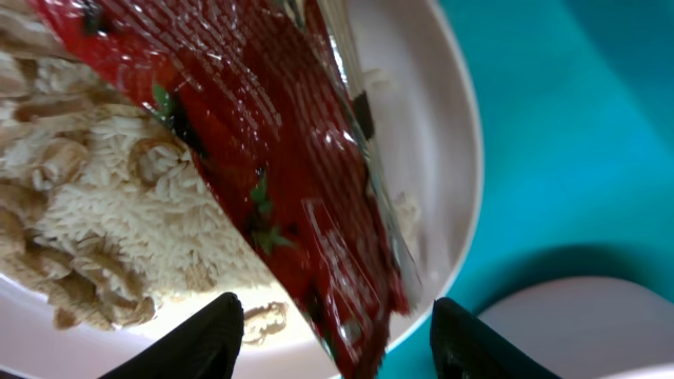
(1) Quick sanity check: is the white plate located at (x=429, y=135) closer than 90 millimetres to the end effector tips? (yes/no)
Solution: Yes.
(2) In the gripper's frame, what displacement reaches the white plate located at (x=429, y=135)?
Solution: 27 millimetres right, 43 millimetres up and 24 millimetres forward.
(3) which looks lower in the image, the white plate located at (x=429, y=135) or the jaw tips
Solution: The jaw tips.
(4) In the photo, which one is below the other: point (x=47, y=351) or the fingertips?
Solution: Point (x=47, y=351).
